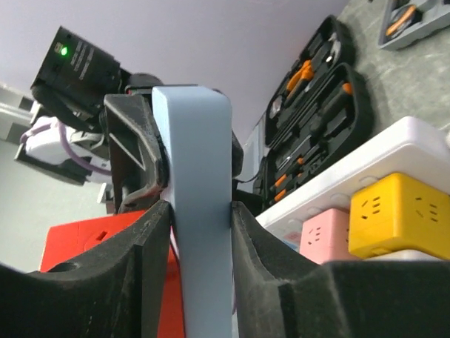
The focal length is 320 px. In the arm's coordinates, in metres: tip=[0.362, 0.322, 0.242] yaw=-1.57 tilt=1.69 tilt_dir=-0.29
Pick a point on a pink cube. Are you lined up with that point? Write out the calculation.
Pink cube: at (323, 247)
Where the gripper would land if lowered straight down: (200, 205)
Gap right in the image: about -0.089 m (as if seen from straight overhead; perspective puts the point's pixel right of the landing spot)
Gap up in the image: about 0.114 m (as if seen from straight overhead; perspective puts the point's pixel below the landing spot)
Image right, in the arm's axes = (cos(yaw), sin(yaw)) = (cos(-1.57), sin(-1.57)) = (0.001, -1.000)
Image up, in the arm's axes = (-sin(yaw), cos(yaw)) = (1.000, 0.001)
Move = gap right * image right + gap up * image up = -0.089 * (0.001, -1.000) + 0.114 * (1.000, 0.001) = (0.114, 0.089) m
Goal = tip + move = (0.362, 0.322) + (0.114, 0.089) = (0.476, 0.411) m
Distance to move = sqrt(0.114^2 + 0.089^2) = 0.145 m
Lined up (within 0.02 m)? 0.145 >= 0.02, so no
